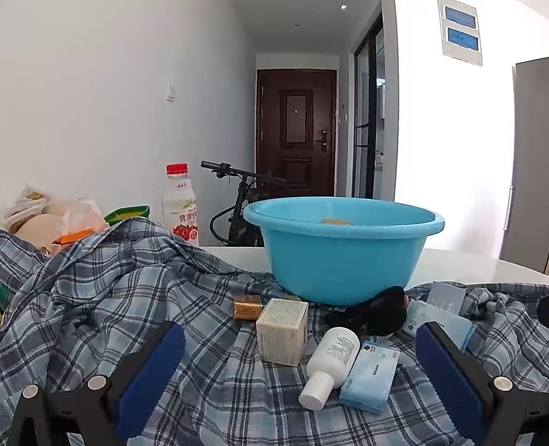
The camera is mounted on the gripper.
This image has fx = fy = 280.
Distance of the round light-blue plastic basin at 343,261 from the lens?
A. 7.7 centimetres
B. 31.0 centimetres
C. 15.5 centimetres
B
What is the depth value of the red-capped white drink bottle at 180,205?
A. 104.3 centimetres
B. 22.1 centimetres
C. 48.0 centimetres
C
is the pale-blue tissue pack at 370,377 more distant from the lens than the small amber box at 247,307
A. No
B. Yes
A
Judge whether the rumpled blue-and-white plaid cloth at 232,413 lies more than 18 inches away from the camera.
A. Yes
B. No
B
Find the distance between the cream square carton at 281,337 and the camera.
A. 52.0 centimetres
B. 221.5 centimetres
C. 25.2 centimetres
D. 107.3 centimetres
C
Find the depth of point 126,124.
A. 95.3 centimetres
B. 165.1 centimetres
A
